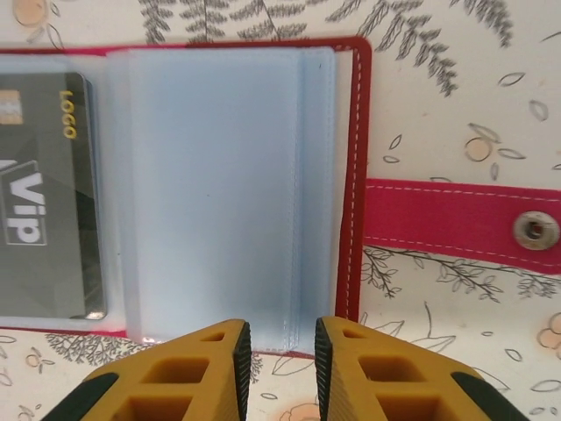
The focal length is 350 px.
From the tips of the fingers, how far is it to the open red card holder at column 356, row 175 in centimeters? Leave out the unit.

5.4

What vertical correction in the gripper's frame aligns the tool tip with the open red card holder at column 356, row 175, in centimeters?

up: 3.3

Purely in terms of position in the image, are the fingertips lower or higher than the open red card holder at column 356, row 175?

lower

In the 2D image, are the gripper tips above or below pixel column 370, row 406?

above

